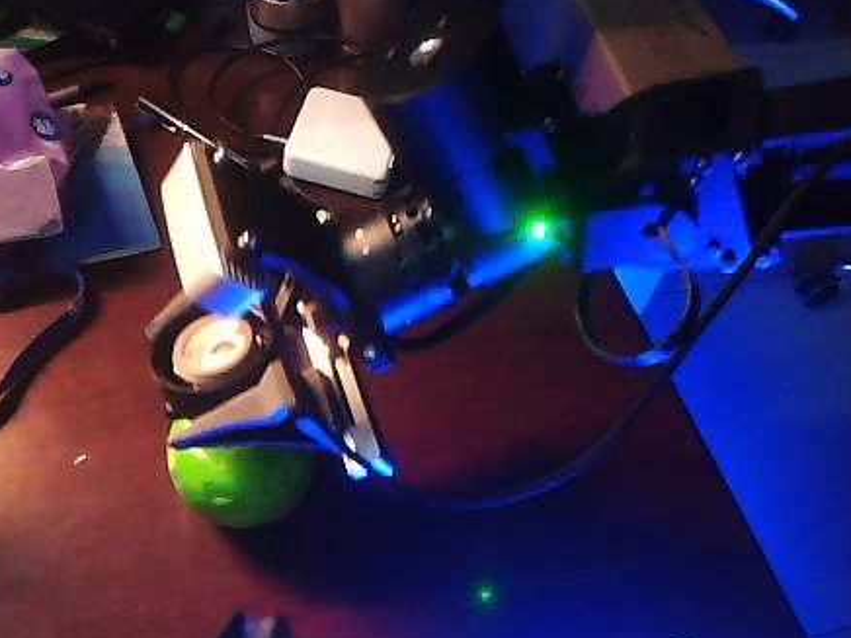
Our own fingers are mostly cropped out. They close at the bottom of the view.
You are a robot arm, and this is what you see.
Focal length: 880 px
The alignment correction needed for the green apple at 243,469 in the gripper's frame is 5 cm to the left and 23 cm down.
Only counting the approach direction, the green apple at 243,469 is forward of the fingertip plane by 29 cm.
